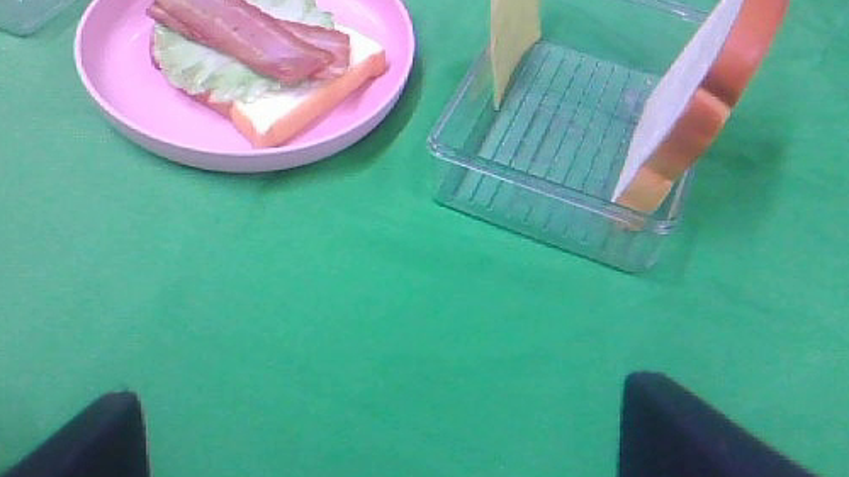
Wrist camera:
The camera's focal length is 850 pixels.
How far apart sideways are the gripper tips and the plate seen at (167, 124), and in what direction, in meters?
0.113 m left
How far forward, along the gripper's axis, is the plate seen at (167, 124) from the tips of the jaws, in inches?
15.3 in
